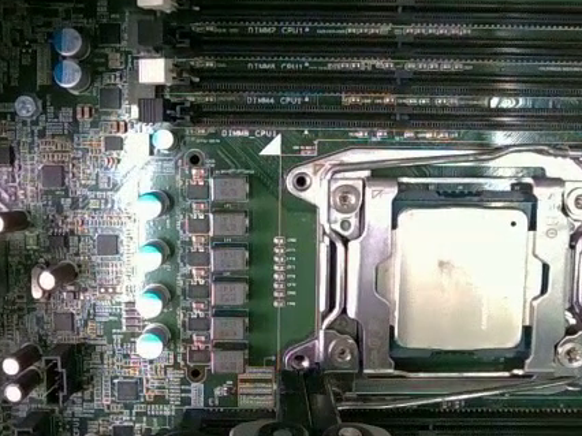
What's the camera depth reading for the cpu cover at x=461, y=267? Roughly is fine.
159 mm
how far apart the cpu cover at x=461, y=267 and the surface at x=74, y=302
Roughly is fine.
117 mm
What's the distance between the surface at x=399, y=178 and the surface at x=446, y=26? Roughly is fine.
46 mm
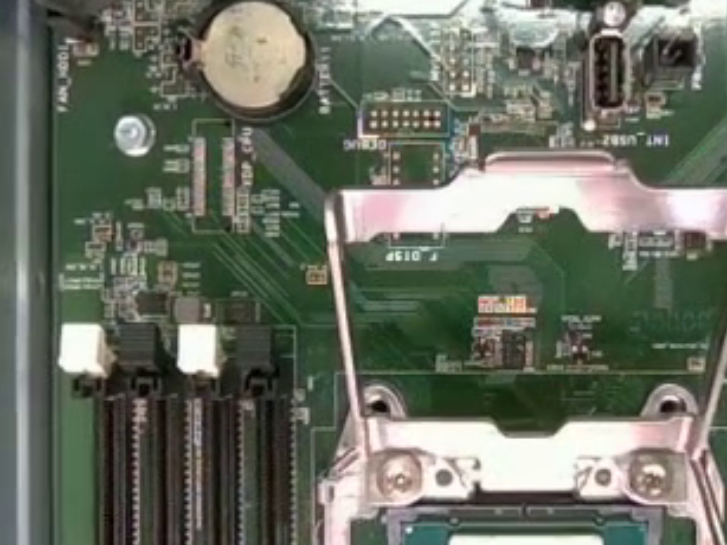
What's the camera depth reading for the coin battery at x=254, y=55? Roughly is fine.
178 mm
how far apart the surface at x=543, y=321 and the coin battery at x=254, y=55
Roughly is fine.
73 mm
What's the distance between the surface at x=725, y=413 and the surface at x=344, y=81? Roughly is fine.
96 mm
